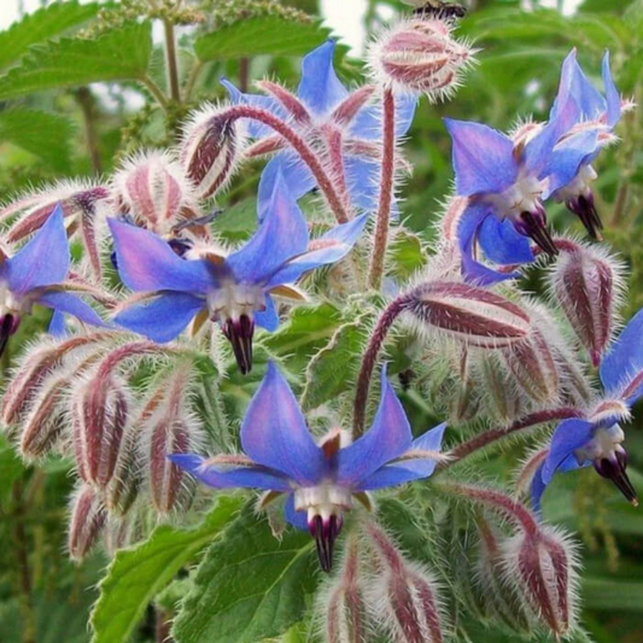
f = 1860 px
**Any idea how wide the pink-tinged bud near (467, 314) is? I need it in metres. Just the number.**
0.005

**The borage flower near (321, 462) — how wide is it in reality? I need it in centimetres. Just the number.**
2.5

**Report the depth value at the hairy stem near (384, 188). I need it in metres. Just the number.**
0.196

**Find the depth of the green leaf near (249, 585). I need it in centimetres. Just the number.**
18.9

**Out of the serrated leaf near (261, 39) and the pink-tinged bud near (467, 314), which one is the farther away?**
serrated leaf

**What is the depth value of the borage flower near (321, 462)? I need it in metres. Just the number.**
0.176

